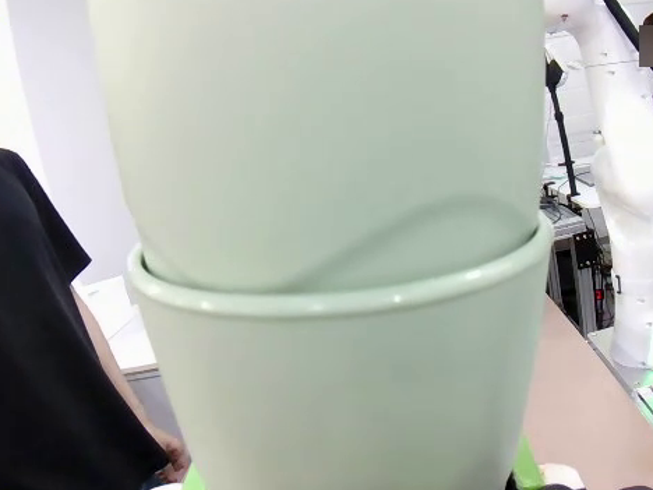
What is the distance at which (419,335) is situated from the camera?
0.214 ft

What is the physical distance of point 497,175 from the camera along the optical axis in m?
0.066

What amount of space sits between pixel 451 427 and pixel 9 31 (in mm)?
2273

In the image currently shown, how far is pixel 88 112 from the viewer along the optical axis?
2157 mm

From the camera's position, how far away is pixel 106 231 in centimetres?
210.2

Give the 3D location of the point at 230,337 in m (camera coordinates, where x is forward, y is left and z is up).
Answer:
(0.066, 0.013, -0.012)

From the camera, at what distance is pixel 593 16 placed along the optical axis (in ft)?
2.118

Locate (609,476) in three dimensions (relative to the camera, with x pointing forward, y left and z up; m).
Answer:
(0.424, -0.293, -0.232)

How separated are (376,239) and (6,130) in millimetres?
2193

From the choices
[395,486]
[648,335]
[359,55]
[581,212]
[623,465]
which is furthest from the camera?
[581,212]

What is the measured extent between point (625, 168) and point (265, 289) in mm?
815

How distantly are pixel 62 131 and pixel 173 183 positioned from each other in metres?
2.230

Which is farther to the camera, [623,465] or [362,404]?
[623,465]

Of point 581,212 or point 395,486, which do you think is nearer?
point 395,486

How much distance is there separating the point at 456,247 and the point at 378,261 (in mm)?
11

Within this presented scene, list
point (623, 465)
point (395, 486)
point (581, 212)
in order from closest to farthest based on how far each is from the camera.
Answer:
1. point (395, 486)
2. point (623, 465)
3. point (581, 212)

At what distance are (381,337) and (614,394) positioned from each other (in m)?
0.632

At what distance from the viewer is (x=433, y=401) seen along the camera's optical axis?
0.070m

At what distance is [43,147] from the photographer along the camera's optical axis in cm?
178.7

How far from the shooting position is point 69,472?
1.833 feet

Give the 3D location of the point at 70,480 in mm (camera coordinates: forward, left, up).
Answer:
(558, 344, -304)

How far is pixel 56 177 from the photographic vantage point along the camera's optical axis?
6.016 ft

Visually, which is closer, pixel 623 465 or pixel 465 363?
pixel 465 363
